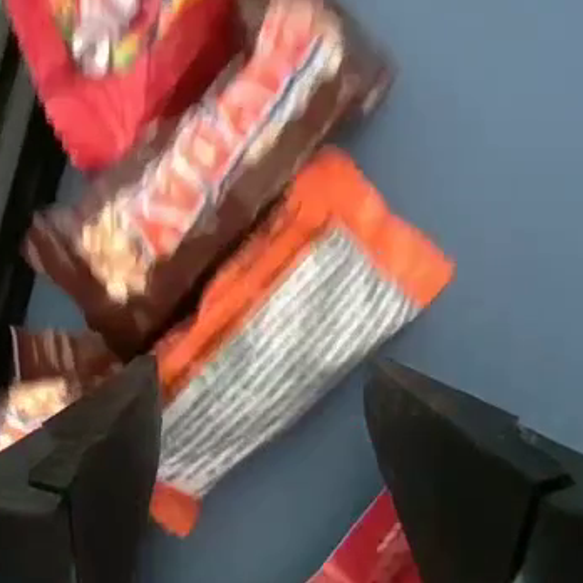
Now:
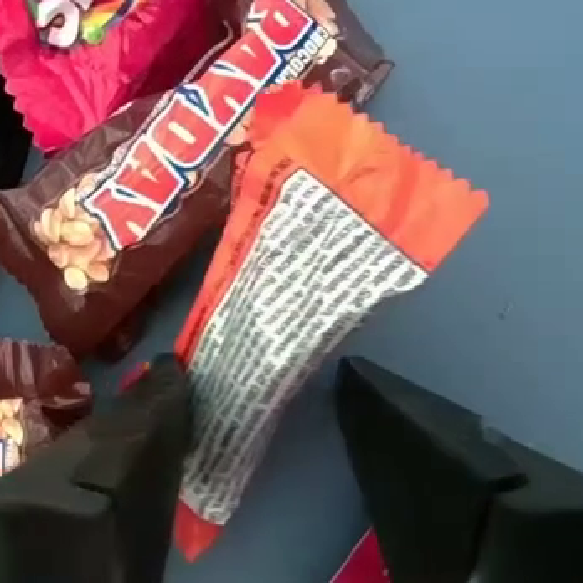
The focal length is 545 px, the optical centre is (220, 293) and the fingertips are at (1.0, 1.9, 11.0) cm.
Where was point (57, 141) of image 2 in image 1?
[93, 158]
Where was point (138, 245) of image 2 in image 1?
[170, 256]
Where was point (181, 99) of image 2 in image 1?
[204, 119]
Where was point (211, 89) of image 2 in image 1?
[231, 108]
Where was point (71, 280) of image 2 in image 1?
[112, 289]
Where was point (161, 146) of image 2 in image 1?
[187, 164]
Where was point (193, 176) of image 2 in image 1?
[216, 191]
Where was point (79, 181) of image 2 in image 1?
[116, 200]
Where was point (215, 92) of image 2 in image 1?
[233, 112]
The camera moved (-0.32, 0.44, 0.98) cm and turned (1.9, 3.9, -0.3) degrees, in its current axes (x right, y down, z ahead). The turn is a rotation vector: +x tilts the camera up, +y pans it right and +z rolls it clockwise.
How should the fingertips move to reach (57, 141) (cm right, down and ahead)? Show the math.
Match in image 1: (93, 158)
Lens distortion: small
Without the rotation = (93, 158) rotated by (-1.9, -3.9, 0.3) degrees = (55, 174)
Shift in y = 174 − 141 = 33 px
Pixels from centre = 174 − 293 = -119 px
Depth = (focal length × move down − pixels from centre × move ahead) / shift = (545 × 0.44 − (-119) × 0.98) / 33 = (239.8 − (-116.62)) / 33 = 356.42 / 33 = 10.8 cm
Right of the camera = (x − centre x) × depth / focal length = (57 − 220) × 10.8 / 545 = -3.2 cm
Down from the camera = (y − centre y) × depth / focal length = (141 − 293) × 10.8 / 545 = -3.0 cm
From the fingertips = (right, down, depth) − fingertips = (-3.2, -3.0, 10.8) − (1.0, 1.9, 11.0) = (-4.2, -4.9, -0.2) cm
Between the fingers? no
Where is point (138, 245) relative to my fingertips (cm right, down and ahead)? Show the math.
Match in image 1: (170, 256)
Lens distortion: small
Without the rotation = (170, 256) rotated by (-1.9, -3.9, 0.3) degrees = (133, 274)
Shift in y = 274 − 245 = 29 px
Pixels from centre = 274 − 293 = -19 px
Depth = (focal length × move down − pixels from centre × move ahead) / shift = (545 × 0.44 − (-19) × 0.98) / 29 = (239.8 − (-18.62)) / 29 = 258.42 / 29 = 8.9 cm
Right of the camera = (x − centre x) × depth / focal length = (138 − 220) × 8.9 / 545 = -1.3 cm
Down from the camera = (y − centre y) × depth / focal length = (245 − 293) × 8.9 / 545 = -0.8 cm
From the fingertips = (right, down, depth) − fingertips = (-1.3, -0.8, 8.9) − (1.0, 1.9, 11.0) = (-2.3, -2.7, -2.1) cm
Between the fingers? no
